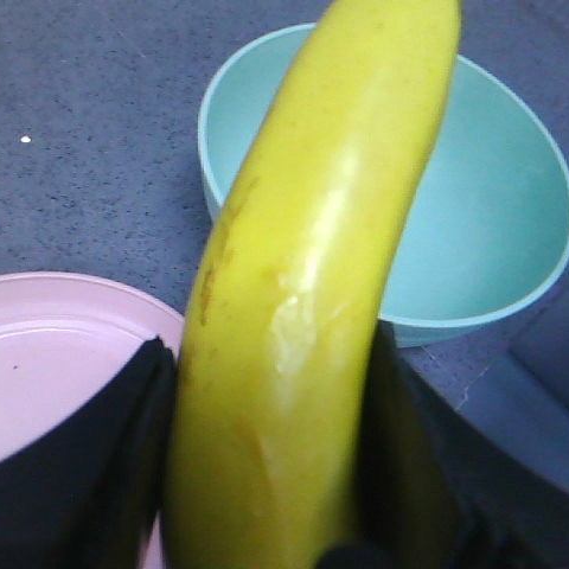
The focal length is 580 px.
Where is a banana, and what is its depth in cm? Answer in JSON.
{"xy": [282, 311], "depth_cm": 10.2}
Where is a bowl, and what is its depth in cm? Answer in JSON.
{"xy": [487, 242], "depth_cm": 34.0}
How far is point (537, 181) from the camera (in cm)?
32.4
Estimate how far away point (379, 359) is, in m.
0.113
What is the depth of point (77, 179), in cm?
36.5
